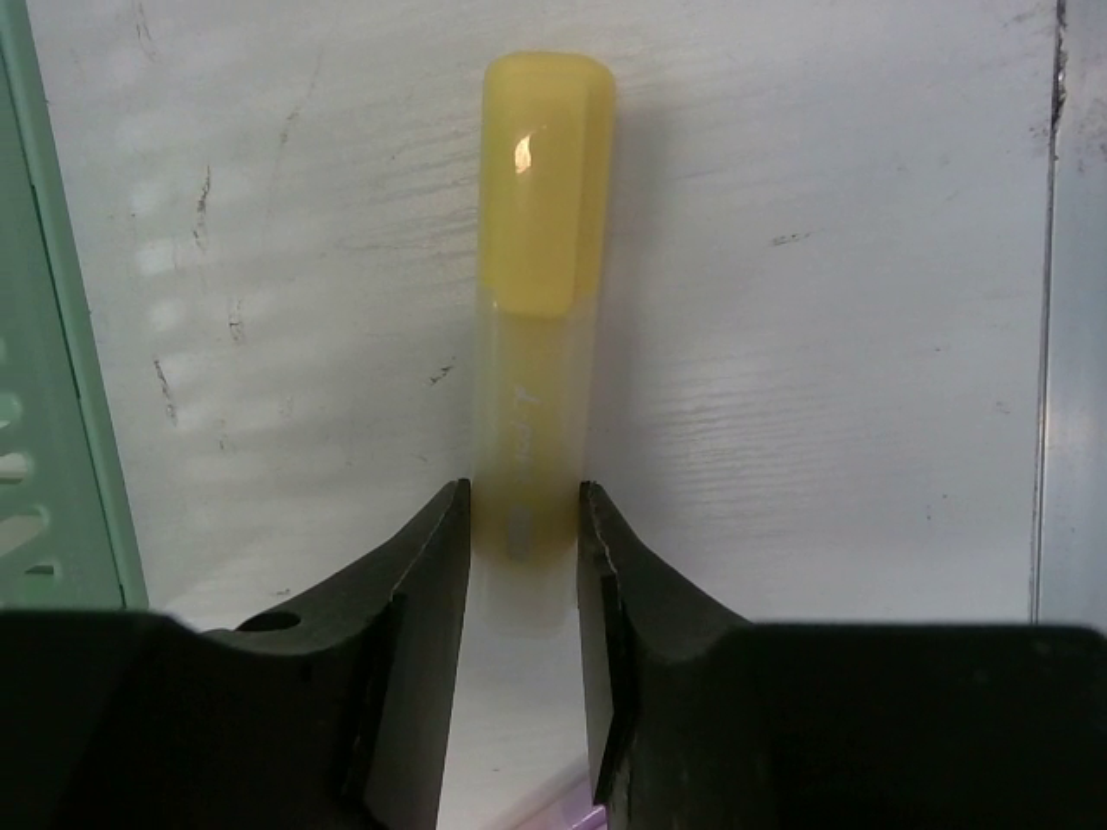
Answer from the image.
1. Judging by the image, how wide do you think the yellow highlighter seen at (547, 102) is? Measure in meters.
It's about 0.02 m across.
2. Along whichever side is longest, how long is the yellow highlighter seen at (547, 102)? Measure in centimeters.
I make the yellow highlighter seen at (547, 102) about 12 cm.
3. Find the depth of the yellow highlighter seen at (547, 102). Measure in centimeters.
It's roughly 11 cm from the lens.
